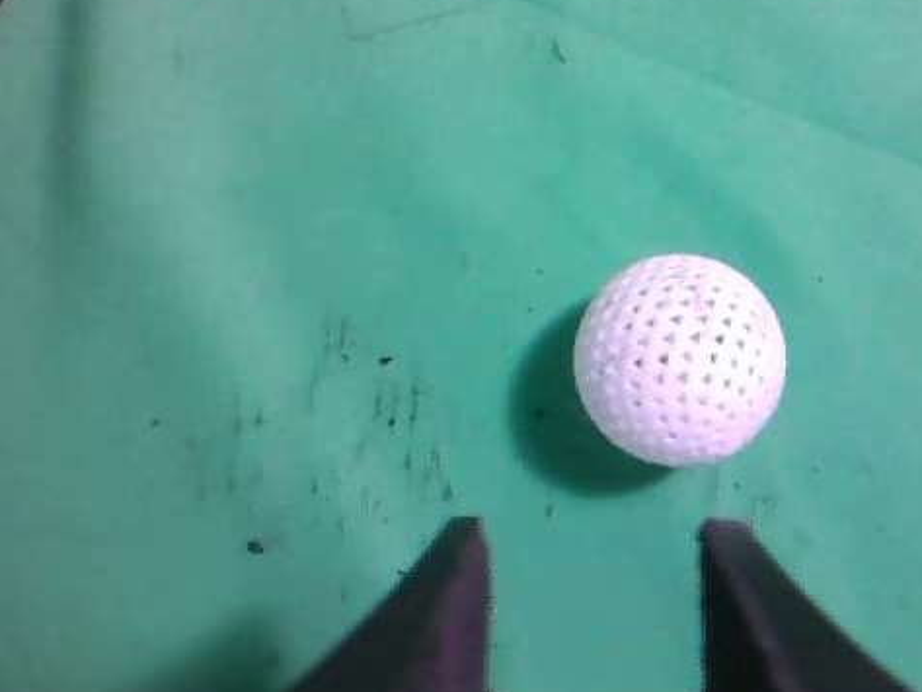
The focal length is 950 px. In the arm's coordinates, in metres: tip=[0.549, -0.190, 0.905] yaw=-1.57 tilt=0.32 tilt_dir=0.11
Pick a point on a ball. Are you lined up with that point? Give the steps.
Ball: pixel (679, 361)
Spot straight below the gripper: (591, 412)
Gap right in the picture: about 0.016 m
Gap up in the picture: about 0.011 m
Picture right, in the arm's axes = (cos(yaw), sin(yaw)) = (cos(-1.57), sin(-1.57)) = (0.001, -1.000)
Picture up, in the arm's axes = (-sin(yaw), cos(yaw)) = (1.000, 0.001)
Move = gap right * picture right + gap up * picture up = 0.016 * (0.001, -1.000) + 0.011 * (1.000, 0.001) = (0.011, -0.016) m
Target = tip + move = (0.549, -0.190) + (0.011, -0.016) = (0.560, -0.206) m
Distance to move = sqrt(0.011^2 + (-0.016)^2) = 0.019 m
Lined up (within 0.02 m)? 0.019 < 0.02, so yes
